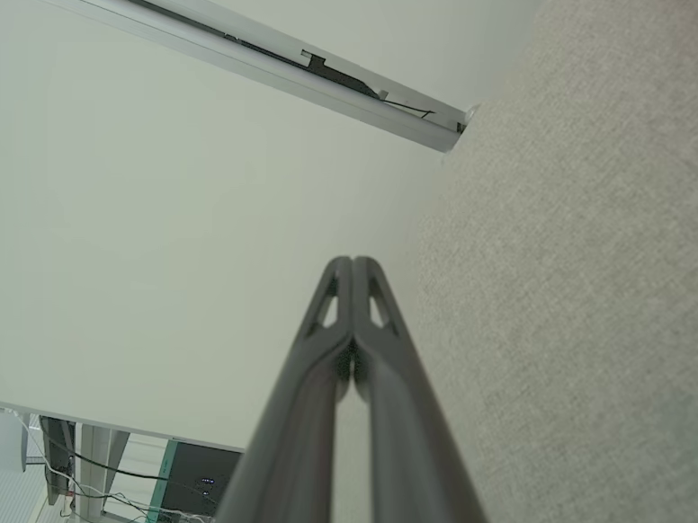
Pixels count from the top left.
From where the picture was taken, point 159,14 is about 57cm away.
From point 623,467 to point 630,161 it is 12cm.
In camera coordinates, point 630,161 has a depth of 17cm.
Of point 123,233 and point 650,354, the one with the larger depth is point 123,233.
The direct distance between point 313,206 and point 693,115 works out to 63cm.
